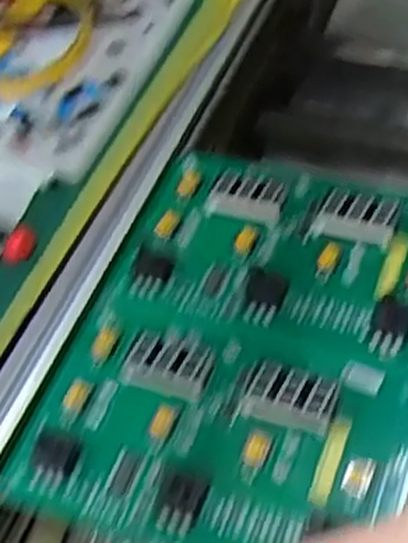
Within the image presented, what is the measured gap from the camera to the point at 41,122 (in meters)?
0.465

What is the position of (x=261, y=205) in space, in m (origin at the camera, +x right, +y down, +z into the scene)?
(0.029, -0.033, 0.408)

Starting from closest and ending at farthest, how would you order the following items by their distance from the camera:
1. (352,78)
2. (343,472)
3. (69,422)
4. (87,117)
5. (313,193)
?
(343,472), (69,422), (313,193), (87,117), (352,78)

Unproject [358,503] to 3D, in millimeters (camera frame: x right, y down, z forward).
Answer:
(61, 92, 322)

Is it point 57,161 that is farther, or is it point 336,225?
point 57,161

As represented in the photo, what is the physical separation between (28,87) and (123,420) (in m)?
0.216

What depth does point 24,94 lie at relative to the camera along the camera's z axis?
0.476 m

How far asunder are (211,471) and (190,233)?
126mm

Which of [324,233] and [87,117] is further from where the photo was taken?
[87,117]

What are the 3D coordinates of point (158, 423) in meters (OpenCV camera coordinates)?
(-0.019, 0.066, 0.361)

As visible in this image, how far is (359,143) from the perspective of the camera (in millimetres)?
533

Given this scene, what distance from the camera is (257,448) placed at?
34.4 centimetres

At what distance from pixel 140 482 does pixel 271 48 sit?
346mm

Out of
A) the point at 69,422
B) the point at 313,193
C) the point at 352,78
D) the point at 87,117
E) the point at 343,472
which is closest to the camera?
the point at 343,472

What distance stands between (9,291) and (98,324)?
5.4 centimetres

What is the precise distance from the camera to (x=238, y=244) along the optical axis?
1.332 feet

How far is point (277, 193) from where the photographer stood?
41.4 centimetres

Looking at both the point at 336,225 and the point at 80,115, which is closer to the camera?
the point at 336,225

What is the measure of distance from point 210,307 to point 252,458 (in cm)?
7.9

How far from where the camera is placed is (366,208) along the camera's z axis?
1.283 ft

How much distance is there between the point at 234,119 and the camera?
60.2 centimetres

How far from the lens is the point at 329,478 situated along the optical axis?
0.331 meters

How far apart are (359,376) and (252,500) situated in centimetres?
7.1
